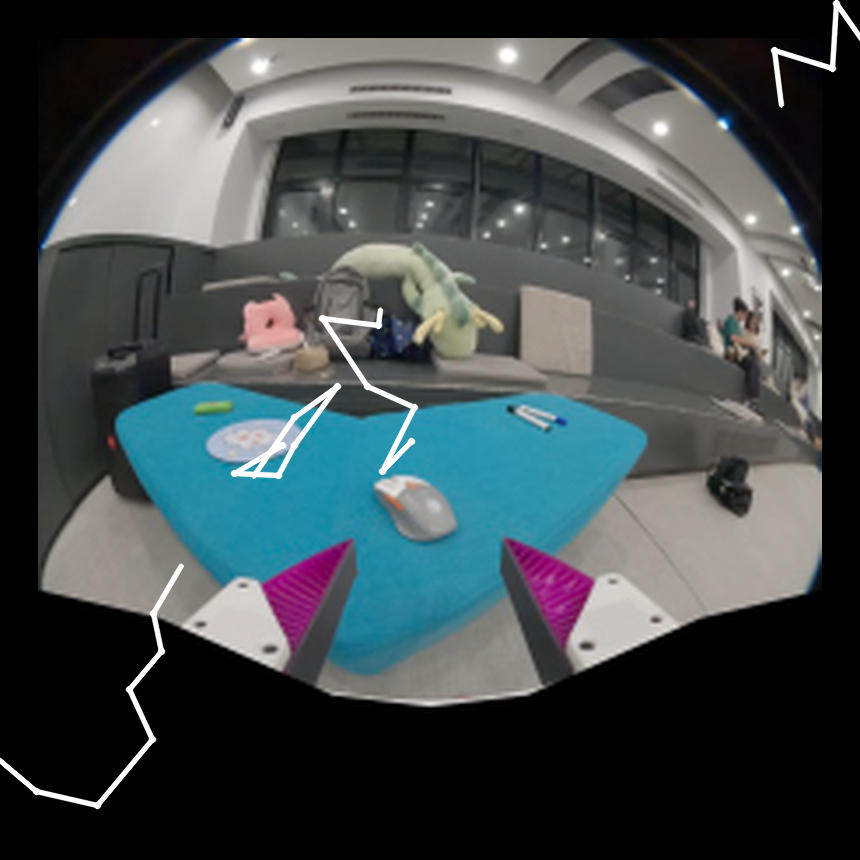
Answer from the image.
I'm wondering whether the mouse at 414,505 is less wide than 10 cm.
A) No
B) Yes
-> B
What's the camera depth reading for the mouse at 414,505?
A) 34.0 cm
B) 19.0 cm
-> A
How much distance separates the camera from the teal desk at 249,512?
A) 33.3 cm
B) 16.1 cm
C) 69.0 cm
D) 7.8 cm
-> A
